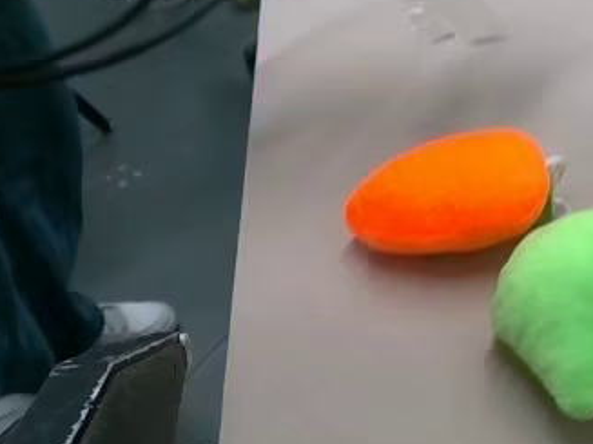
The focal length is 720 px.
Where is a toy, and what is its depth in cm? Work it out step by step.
Pixel: (448, 191)
Edges: (346, 212), (553, 178)
Apparent size = sqrt((553 - 346)^2 + (212 - 178)^2) = 210 px
Real size ≈ 9.4 cm
Depth = focal length * real size / apparent size = 720 * 9.4 / 210 = 32.2 cm
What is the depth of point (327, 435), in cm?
27.5
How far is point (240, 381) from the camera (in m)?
0.295
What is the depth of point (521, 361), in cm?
29.7
